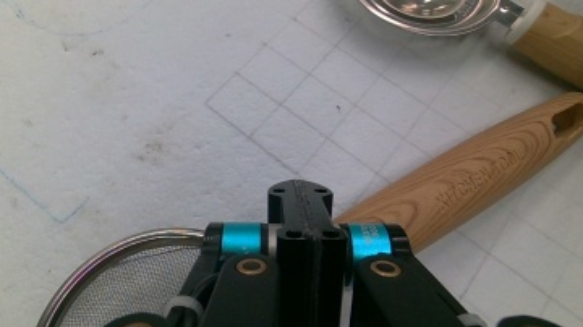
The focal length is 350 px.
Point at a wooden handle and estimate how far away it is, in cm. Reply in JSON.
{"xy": [438, 198], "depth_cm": 10.8}
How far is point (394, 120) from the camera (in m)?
0.143
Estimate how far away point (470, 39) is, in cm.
15.7
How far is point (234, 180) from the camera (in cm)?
13.3
